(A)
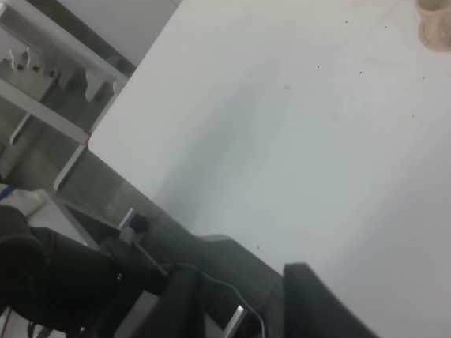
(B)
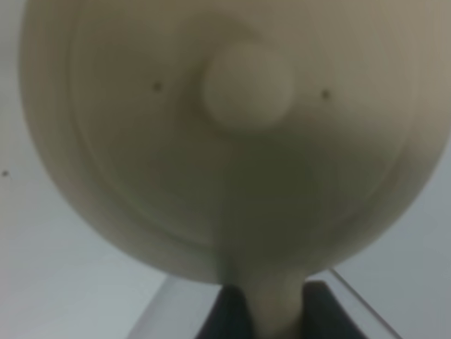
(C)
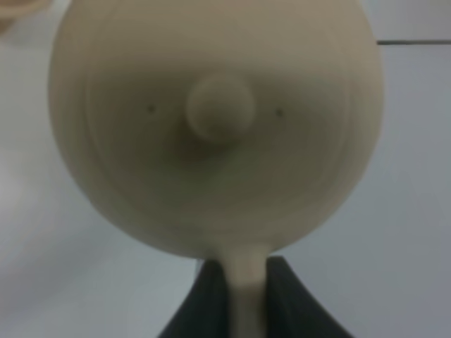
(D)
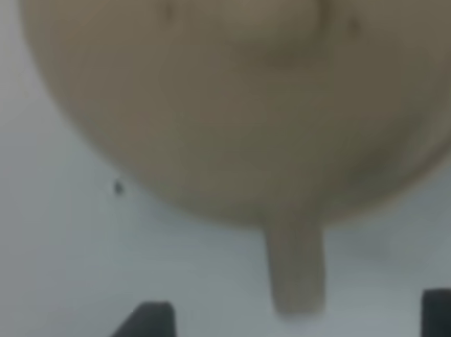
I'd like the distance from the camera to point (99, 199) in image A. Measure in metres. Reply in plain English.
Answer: Point (99, 199) in image A sits about 2.27 m away.
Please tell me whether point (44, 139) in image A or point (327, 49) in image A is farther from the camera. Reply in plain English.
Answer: Point (44, 139) in image A is farther.
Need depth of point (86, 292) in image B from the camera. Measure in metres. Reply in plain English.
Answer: Close to 0.32 m.
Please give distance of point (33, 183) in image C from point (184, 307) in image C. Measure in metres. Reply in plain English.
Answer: Roughly 0.12 m in a straight line.
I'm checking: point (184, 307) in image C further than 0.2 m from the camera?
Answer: No.
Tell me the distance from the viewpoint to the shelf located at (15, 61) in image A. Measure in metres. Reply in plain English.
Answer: The camera is 3.48 m from the shelf located at (15, 61) in image A.
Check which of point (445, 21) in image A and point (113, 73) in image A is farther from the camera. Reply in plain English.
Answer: Point (113, 73) in image A is the more distant one.
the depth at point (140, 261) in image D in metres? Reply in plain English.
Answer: 0.17 m or so.
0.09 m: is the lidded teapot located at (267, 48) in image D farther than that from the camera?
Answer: Yes.
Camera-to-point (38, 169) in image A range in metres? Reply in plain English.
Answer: It's roughly 2.91 m from the lens.
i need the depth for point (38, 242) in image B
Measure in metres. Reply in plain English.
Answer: Somewhere near 0.25 m.
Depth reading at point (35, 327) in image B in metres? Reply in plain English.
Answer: The camera is 0.31 m from point (35, 327) in image B.
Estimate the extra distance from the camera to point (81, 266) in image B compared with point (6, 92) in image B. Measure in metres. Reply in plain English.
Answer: Roughly 0.11 m.
